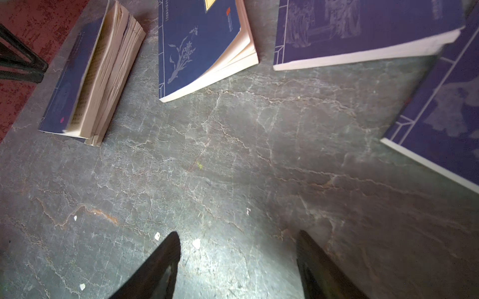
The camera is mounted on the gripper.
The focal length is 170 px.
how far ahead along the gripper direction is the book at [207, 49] 153 millimeters.
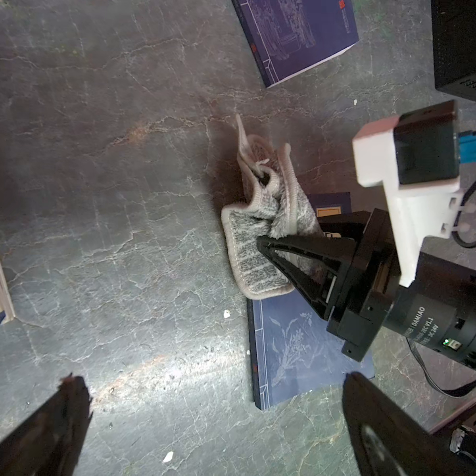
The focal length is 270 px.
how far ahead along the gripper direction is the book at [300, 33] 272 millimeters.
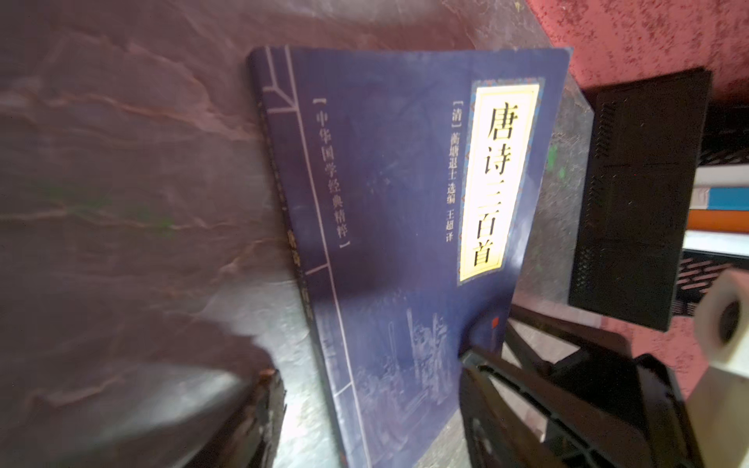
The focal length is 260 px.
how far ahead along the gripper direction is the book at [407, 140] 50 millimeters.
